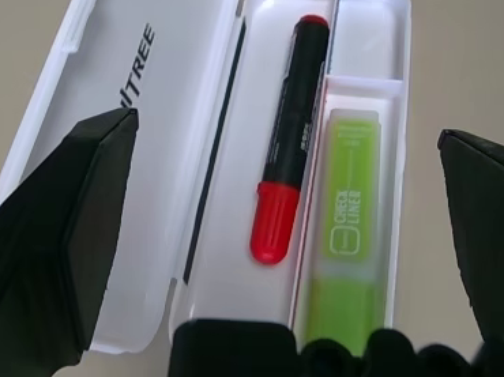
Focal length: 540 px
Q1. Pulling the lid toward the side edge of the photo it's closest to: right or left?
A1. Left.

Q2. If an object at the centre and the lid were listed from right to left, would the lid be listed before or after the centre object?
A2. After.

